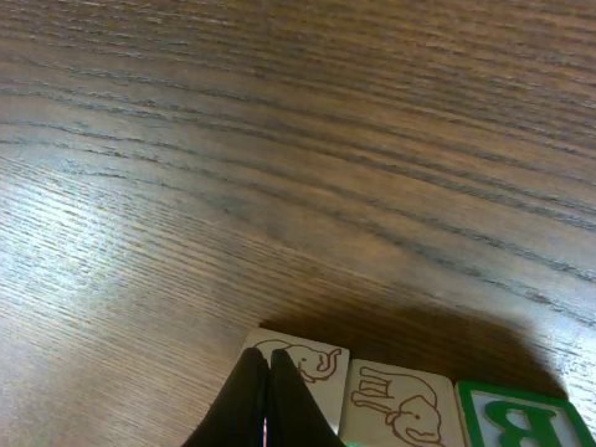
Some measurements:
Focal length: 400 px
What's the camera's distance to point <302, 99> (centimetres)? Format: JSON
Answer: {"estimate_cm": 10.0}
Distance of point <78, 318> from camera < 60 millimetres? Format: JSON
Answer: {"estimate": false}
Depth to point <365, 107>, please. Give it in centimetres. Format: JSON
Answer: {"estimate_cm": 9.8}
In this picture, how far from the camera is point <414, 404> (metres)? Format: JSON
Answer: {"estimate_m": 0.107}
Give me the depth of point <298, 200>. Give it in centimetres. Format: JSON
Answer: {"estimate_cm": 11.0}
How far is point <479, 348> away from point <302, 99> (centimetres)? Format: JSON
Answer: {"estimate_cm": 8.2}
